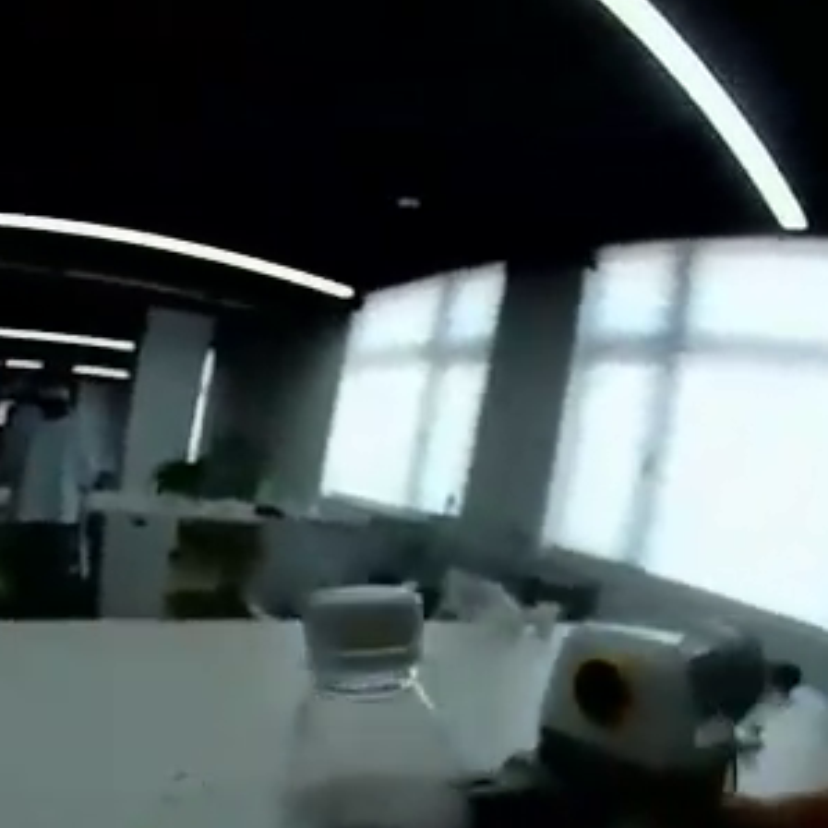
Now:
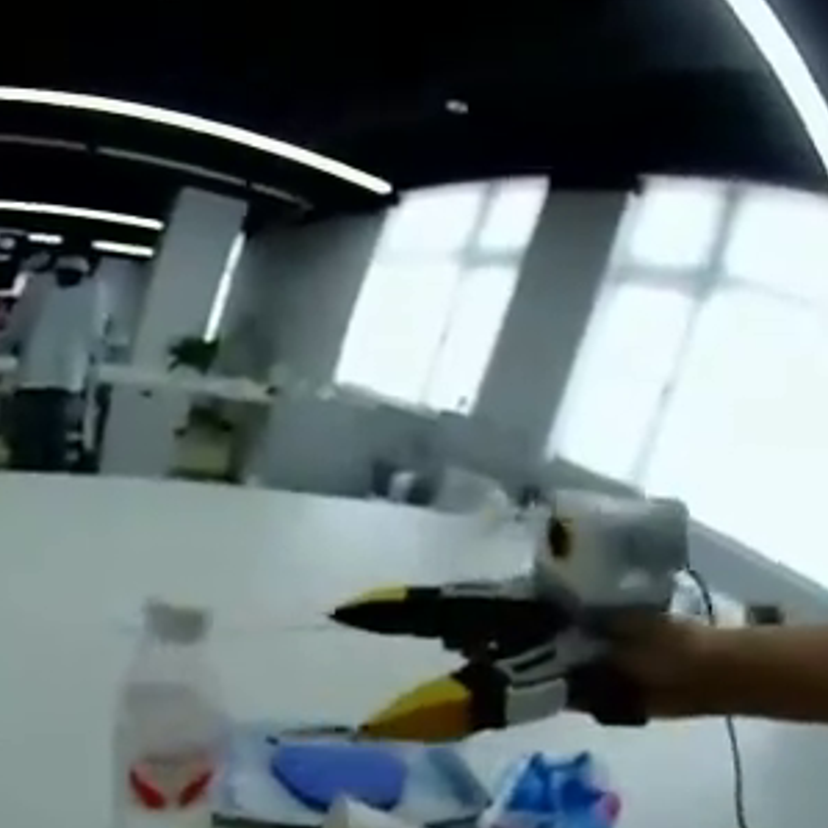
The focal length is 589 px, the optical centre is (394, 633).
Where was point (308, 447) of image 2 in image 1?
[304, 563]
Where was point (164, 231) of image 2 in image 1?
[138, 352]
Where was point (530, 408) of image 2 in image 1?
[518, 501]
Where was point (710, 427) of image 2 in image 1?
[696, 494]
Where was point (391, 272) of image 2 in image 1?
[364, 377]
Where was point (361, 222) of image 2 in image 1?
[328, 329]
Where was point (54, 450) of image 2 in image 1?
[53, 581]
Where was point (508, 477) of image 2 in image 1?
[508, 575]
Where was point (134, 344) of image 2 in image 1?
[120, 470]
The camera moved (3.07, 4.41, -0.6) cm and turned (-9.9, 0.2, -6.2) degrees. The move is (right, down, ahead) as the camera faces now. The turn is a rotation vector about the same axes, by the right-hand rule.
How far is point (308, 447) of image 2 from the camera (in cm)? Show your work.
Match in image 1: (304, 563)
Lens distortion: too large to triangulate
Estimated depth ≈ 232.3 cm
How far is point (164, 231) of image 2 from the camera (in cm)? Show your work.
Match in image 1: (138, 352)
Lens distortion: too large to triangulate
Estimated depth ≈ 436.4 cm
